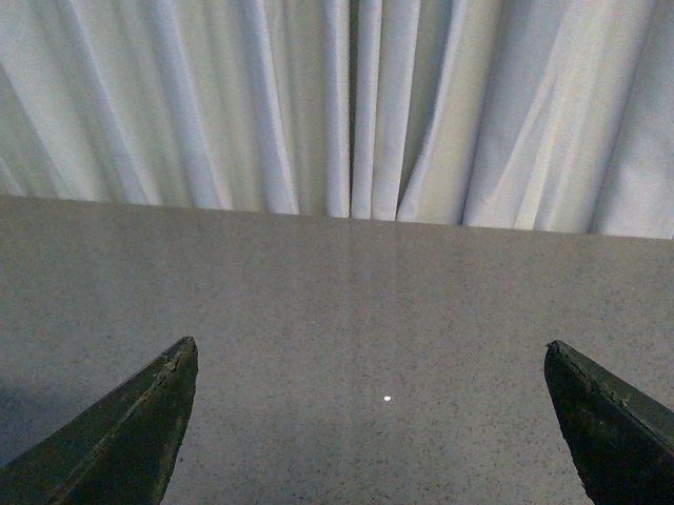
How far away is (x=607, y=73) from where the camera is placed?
0.505 meters

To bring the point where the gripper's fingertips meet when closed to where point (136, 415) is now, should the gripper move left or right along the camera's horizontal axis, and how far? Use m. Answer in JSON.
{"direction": "left", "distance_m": 0.043}

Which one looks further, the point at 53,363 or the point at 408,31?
the point at 408,31

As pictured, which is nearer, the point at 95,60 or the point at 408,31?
the point at 408,31

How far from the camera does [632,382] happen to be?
1.247ft

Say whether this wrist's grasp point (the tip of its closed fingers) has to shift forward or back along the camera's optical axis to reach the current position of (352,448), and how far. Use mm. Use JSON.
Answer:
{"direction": "forward", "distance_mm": 236}

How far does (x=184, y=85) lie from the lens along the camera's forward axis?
1.983 feet

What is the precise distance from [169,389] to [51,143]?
796 millimetres

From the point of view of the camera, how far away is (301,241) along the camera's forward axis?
62.7 cm

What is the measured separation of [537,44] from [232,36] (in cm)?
39.0

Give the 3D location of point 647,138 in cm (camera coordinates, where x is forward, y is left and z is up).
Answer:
(51.7, -38.6, 14.9)

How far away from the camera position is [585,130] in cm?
54.5

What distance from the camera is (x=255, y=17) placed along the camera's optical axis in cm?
52.2

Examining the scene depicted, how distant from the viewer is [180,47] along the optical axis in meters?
0.574

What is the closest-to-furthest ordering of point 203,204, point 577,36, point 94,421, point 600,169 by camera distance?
1. point 94,421
2. point 577,36
3. point 600,169
4. point 203,204

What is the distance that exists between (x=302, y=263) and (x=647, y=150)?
464 mm

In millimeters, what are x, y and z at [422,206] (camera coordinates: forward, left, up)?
(649, -132, 79)

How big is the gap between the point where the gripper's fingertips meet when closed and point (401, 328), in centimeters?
36.5

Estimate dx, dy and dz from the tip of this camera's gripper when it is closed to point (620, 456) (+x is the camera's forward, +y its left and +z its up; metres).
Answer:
(-0.025, -0.044, -0.014)

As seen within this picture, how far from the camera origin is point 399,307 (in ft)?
1.593

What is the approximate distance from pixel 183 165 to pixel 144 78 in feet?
0.464

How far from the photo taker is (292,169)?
664 mm

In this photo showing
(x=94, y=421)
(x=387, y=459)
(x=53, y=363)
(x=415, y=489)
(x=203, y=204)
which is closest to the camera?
(x=94, y=421)

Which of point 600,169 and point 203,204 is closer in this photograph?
point 600,169

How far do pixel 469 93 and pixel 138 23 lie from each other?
18.46 inches

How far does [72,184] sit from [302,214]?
0.426 meters

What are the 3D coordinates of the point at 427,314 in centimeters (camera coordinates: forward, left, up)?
(47.5, -10.1, -6.4)
